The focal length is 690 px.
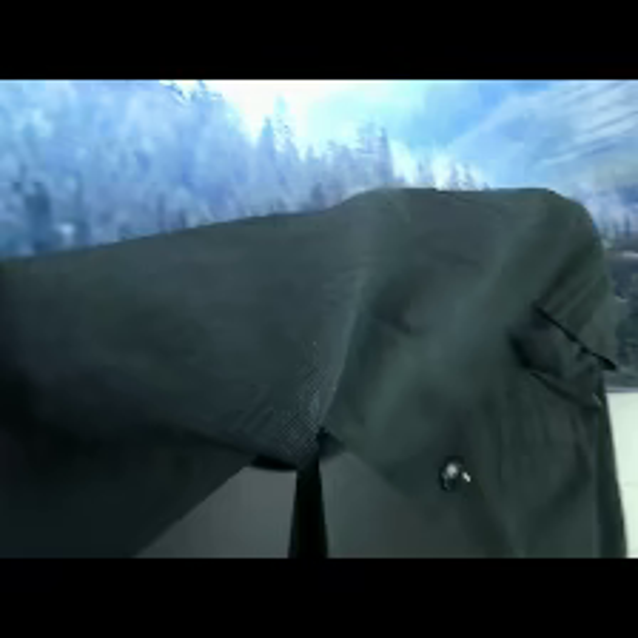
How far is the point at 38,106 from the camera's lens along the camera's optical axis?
29.5cm

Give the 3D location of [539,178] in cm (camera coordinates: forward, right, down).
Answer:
(55.5, 19.7, -12.4)

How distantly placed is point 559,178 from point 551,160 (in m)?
0.02

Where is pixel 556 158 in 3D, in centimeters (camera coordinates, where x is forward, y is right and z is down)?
(57.4, 21.8, -14.5)

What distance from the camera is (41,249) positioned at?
28.8 cm

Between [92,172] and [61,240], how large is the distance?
0.04 m

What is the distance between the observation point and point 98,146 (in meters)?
0.31

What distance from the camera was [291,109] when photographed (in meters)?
0.39

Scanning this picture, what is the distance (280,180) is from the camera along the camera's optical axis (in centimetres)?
37.6

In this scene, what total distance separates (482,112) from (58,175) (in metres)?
0.34

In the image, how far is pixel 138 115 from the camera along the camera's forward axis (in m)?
0.33

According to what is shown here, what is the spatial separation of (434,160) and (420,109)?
0.04 meters

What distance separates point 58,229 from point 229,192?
0.09 metres

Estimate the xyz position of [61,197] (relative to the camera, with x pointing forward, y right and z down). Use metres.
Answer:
(0.296, -0.102, -0.057)

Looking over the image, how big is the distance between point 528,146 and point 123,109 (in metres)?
0.35

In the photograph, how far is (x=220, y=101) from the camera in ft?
1.17

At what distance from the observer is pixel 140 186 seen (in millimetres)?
321

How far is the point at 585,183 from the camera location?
601 millimetres
